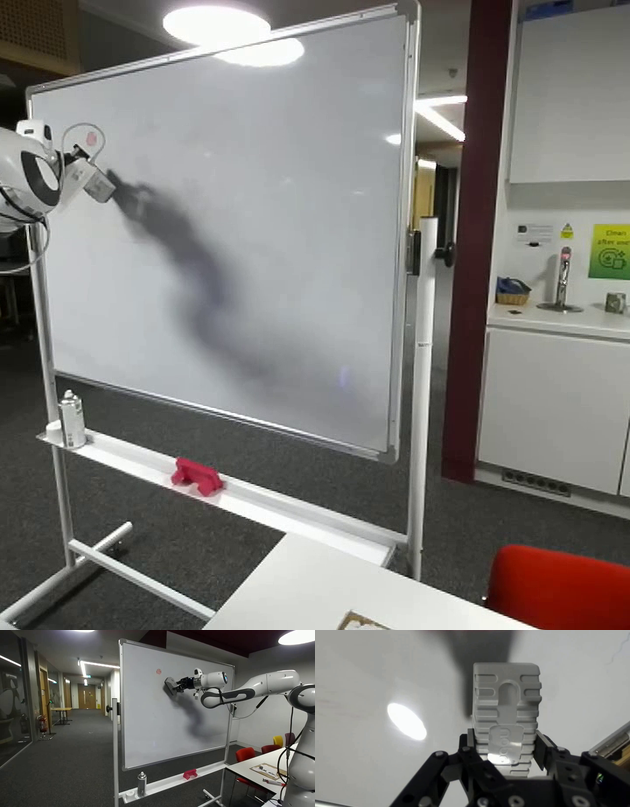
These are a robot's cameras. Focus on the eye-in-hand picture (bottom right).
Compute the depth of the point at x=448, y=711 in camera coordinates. 0.226 m
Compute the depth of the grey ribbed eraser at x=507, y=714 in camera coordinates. 0.143 m
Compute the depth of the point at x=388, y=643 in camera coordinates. 0.164 m
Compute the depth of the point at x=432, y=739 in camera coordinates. 0.245 m
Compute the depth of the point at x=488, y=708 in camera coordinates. 0.140 m
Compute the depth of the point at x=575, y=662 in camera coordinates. 0.248 m
